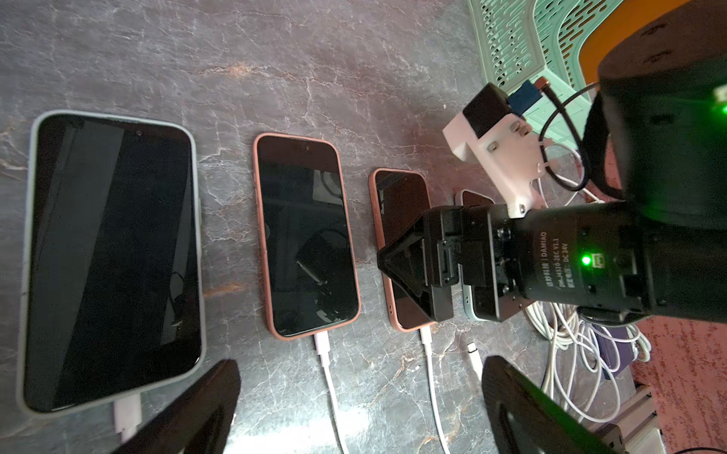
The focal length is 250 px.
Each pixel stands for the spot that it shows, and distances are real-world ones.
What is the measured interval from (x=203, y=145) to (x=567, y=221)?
0.808ft

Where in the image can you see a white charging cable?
(426, 341)

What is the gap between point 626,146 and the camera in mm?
99

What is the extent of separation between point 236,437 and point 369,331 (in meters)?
0.114

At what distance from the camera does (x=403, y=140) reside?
30.6 centimetres

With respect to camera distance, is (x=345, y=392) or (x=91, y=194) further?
(x=345, y=392)

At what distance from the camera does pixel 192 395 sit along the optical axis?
0.074 m

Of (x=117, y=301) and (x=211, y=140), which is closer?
(x=117, y=301)

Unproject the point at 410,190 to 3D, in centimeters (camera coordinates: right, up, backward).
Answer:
(5.4, 3.5, -27.7)

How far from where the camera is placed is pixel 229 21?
0.224 meters

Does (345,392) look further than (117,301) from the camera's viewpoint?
Yes

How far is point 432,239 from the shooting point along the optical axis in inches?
6.33

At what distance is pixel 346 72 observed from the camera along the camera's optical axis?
284mm

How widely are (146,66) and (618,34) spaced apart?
674mm

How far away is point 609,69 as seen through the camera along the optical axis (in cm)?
10.5

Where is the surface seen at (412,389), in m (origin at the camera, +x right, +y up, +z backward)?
(0.047, -0.140, -0.232)

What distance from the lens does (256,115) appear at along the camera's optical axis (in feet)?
0.713

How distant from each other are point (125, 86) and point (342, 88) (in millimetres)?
181
